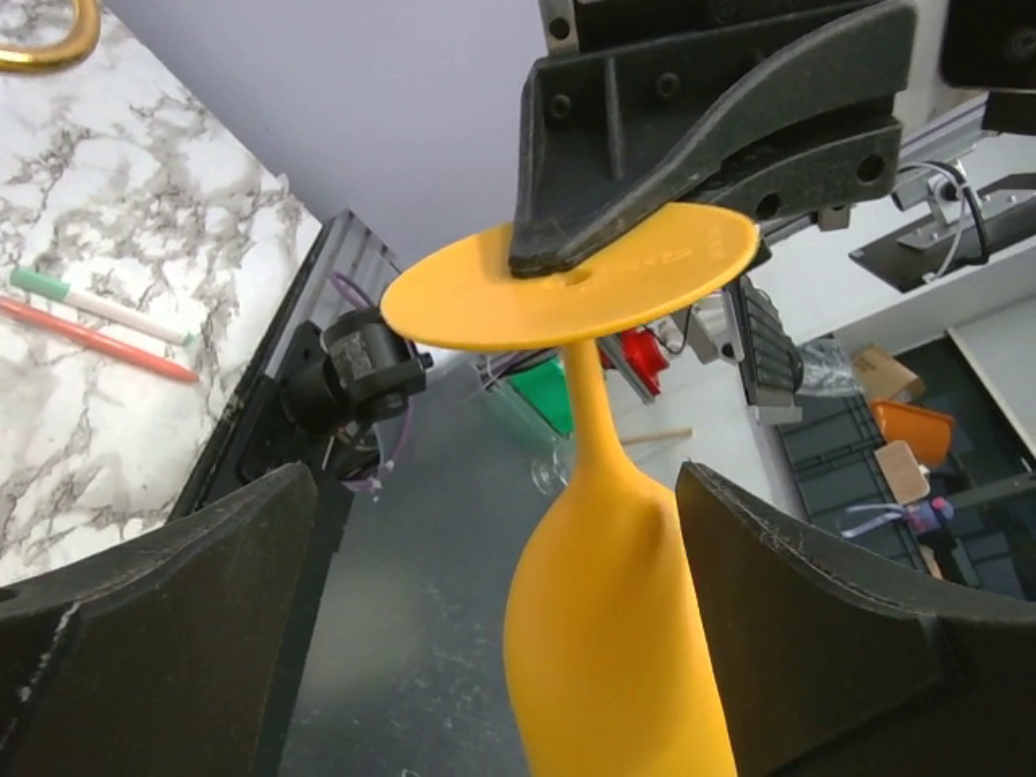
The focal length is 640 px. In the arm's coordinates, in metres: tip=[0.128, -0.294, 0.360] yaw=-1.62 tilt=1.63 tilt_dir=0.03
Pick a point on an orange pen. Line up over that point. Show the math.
Orange pen: at (20, 311)
Spot straight below the gripper: left of the picture
Error right in the picture ≈ -0.086 m (measured parallel to the ground, though from here the point appears right of the landing spot)
Error up in the picture ≈ 0.234 m
Picture right, in the arm's axes = (cos(yaw), sin(yaw)) = (cos(-1.62), sin(-1.62)) = (-0.049, -0.999)
Picture up, in the arm's axes = (-sin(yaw), cos(yaw)) = (0.999, -0.049)
Move = error right × picture right + error up × picture up = -0.086 × (-0.049, -0.999) + 0.234 × (0.999, -0.049) = (0.238, 0.074) m
Target = tip + move = (0.128, -0.294) + (0.238, 0.074) = (0.366, -0.220) m
Length of the move = √(0.238² + 0.074²) = 0.249 m
Already lined up (within 0.02 m)? 0.249 ≥ 0.02, so no
